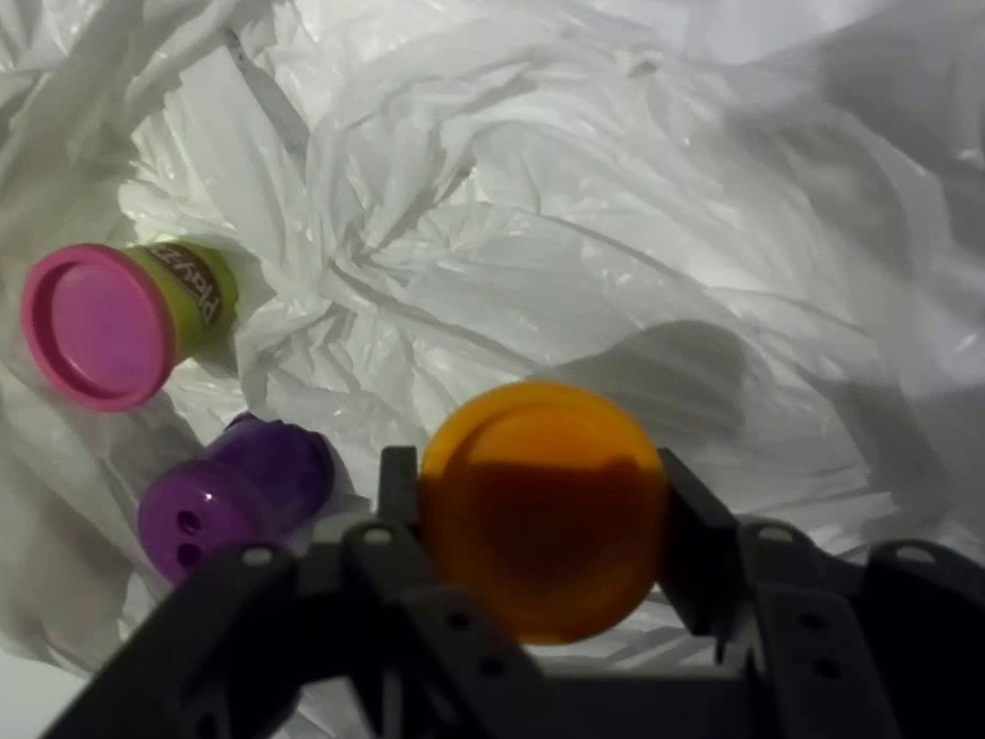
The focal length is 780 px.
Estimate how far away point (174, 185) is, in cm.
25.5
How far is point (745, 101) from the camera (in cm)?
18.6
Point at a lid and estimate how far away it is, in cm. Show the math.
Pixel: (543, 426)
Opposite edges: (448, 420), (647, 592)
Size in the image = √((647 − 448)² + (592 − 420)²) = 263 px
Physical size ≈ 5.0 cm
Distance from the camera = focal length × physical size ÷ size in the image = 780 × 5.0 ÷ 263 = 14.8 cm
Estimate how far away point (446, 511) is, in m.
0.152
